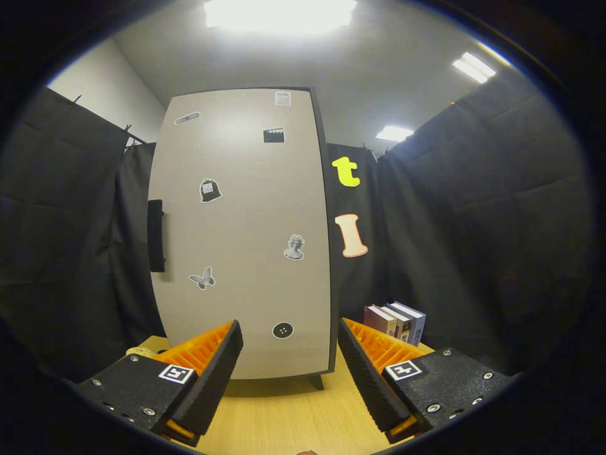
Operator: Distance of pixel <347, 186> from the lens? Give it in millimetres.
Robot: 1293 mm
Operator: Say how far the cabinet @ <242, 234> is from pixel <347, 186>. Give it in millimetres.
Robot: 1088 mm
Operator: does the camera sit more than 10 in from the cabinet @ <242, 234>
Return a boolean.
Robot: true
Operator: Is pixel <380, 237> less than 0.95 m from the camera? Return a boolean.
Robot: false
